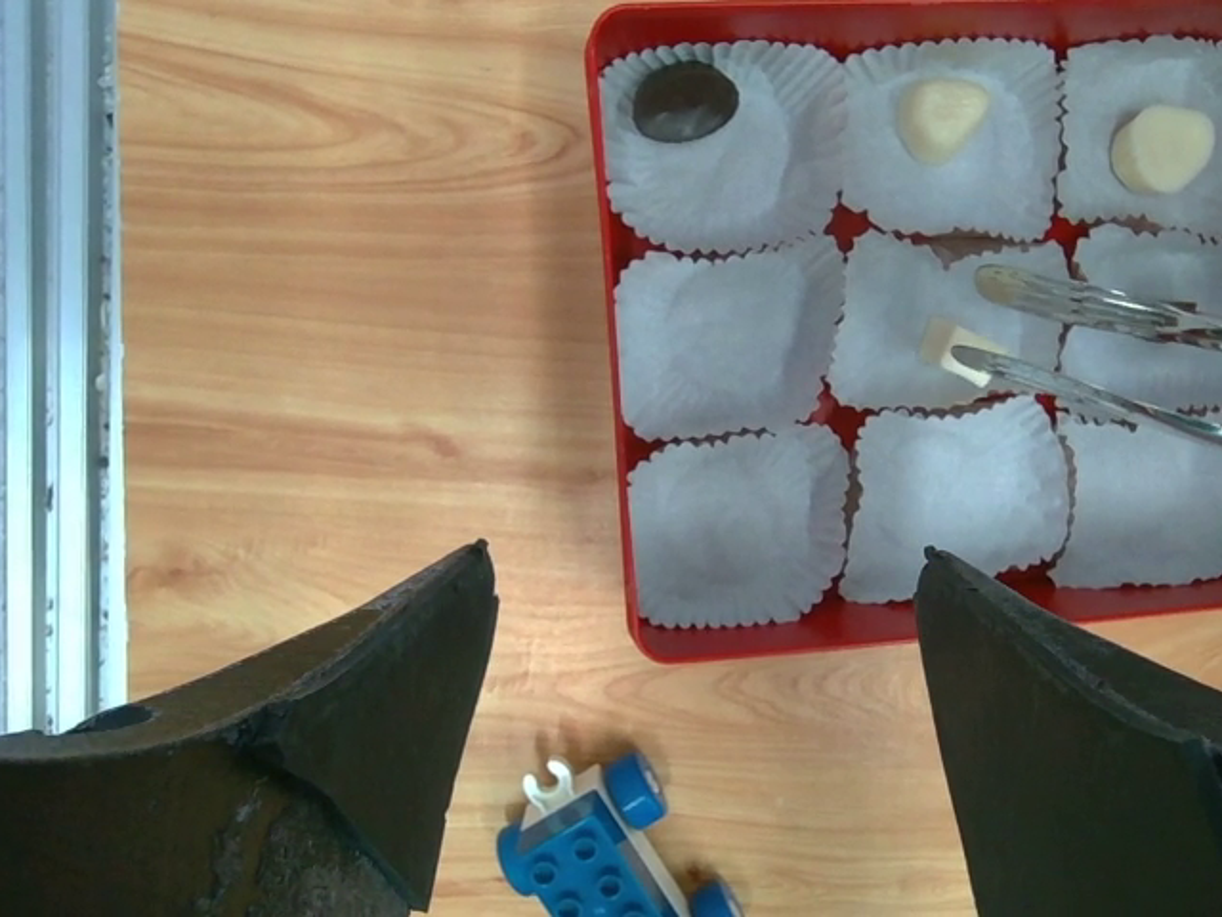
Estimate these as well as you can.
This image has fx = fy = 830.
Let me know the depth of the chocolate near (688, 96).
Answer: Roughly 11.0 in
